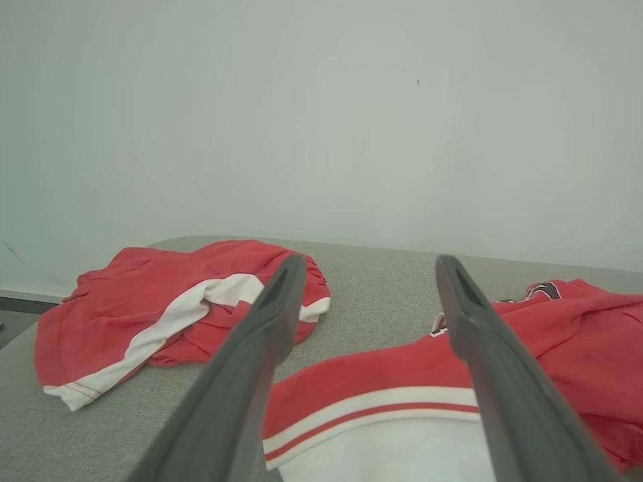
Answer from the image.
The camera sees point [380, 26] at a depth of 0.53 m.
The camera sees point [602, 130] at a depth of 0.53 m.
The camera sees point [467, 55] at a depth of 0.53 m.
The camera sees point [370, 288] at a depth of 0.37 m.
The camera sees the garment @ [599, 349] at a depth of 0.20 m.
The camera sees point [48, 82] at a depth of 0.63 m.
